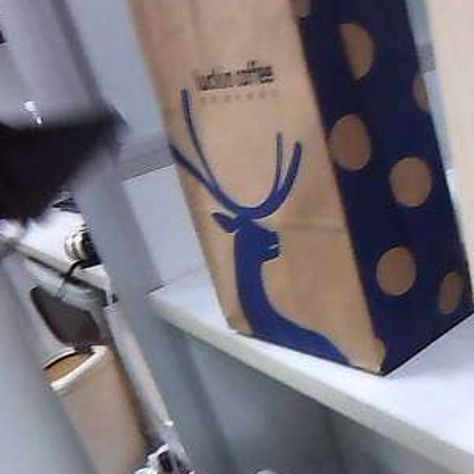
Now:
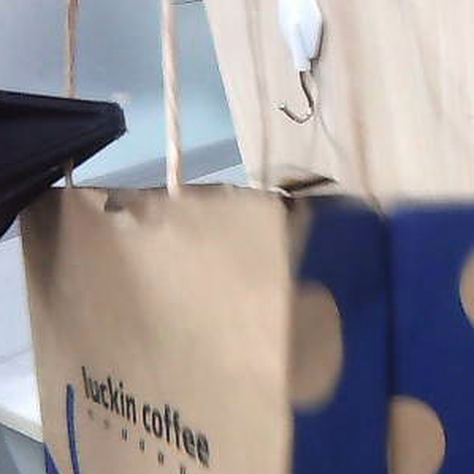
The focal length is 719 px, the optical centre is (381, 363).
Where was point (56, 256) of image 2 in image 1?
moved
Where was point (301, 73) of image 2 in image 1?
out of view
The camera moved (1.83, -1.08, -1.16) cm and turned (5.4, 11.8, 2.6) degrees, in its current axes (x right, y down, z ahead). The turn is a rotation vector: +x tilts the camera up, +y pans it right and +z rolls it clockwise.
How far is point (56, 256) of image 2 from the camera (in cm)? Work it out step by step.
Match in image 1: it moved, so can't triangulate
Depth by eye ≈ 29.1 cm
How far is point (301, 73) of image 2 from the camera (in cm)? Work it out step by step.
Match in image 1: out of view, so can't triangulate
Depth by eye ≈ 31.8 cm
